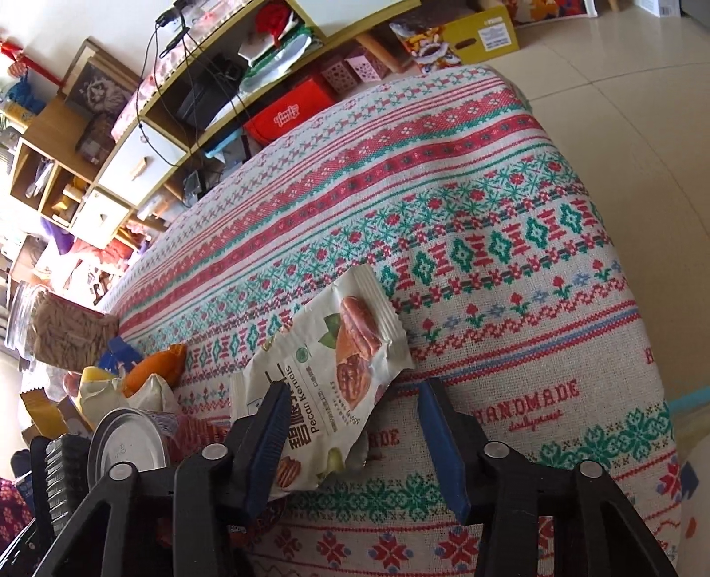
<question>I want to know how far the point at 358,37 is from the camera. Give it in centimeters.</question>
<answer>62.5 cm.</answer>
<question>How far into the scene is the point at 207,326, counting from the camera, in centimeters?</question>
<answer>22.5 cm.</answer>
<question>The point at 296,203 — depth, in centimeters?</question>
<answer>21.7 cm.</answer>
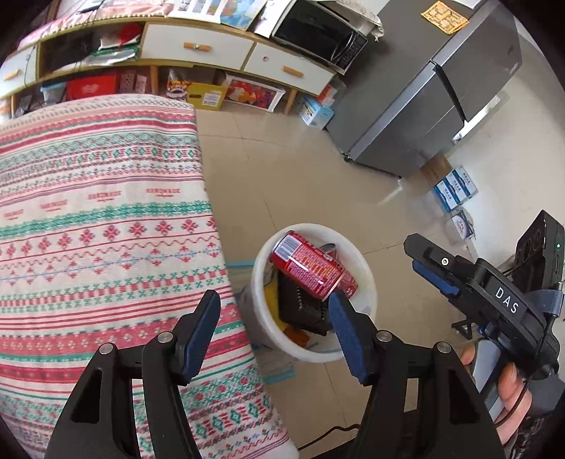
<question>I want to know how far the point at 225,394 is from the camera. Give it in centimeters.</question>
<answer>15.5 cm.</answer>
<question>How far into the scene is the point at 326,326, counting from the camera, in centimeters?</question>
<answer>28.1 cm.</answer>
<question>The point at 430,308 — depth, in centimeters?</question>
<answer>100.9 cm.</answer>
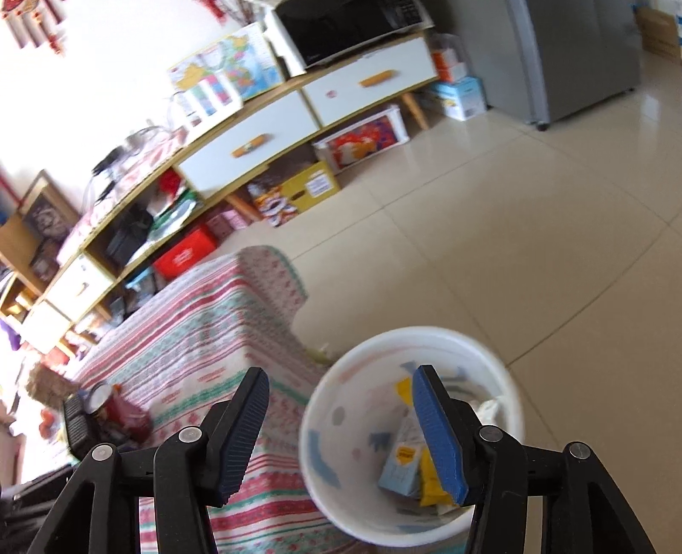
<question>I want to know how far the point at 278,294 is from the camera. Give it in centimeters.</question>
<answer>54.3 cm.</answer>
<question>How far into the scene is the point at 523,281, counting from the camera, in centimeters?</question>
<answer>58.7 cm.</answer>
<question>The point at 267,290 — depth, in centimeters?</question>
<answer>50.0 cm.</answer>
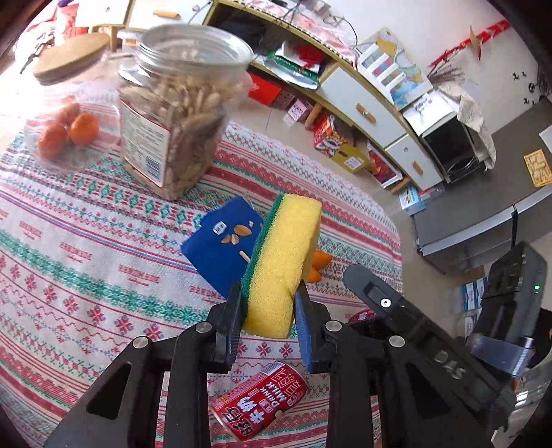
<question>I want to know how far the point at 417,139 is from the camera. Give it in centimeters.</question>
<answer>84.7 cm.</answer>
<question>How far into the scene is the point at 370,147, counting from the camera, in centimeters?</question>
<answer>102.9 cm.</answer>
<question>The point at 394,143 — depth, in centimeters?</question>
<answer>91.5 cm.</answer>
